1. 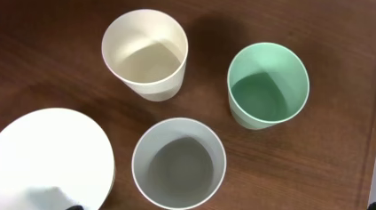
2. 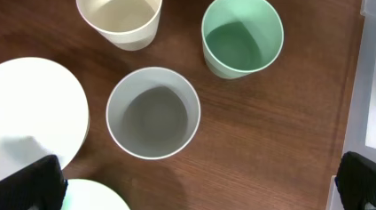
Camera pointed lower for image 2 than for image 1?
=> yes
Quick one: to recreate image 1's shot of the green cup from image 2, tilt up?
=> yes
